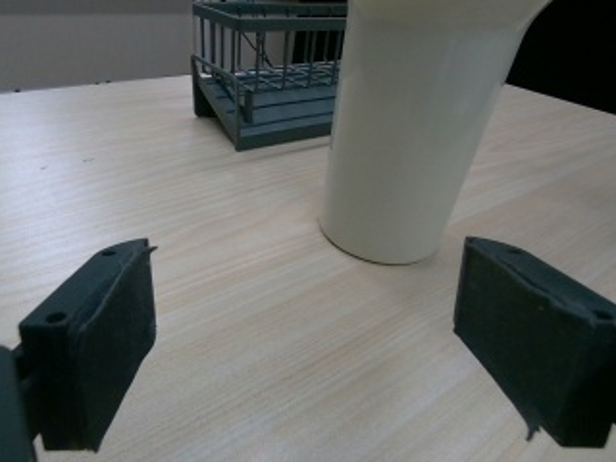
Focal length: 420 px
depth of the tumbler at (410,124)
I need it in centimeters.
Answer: About 20.5 centimeters
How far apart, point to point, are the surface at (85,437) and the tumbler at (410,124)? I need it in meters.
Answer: About 0.184 meters
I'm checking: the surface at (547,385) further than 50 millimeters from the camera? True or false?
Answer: True
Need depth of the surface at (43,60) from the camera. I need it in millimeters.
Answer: About 1374 millimeters
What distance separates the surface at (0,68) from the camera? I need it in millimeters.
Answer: About 1306 millimeters
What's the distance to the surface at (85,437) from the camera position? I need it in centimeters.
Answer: About 6.6 centimeters
